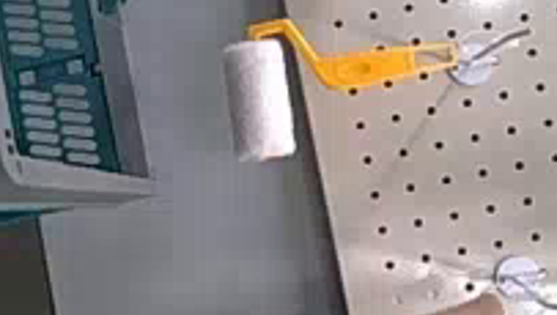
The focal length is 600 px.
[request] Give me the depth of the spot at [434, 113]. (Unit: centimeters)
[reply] 49.7
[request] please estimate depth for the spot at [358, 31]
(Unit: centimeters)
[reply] 50.7
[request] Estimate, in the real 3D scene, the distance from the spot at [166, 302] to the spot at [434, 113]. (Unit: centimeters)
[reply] 28.2
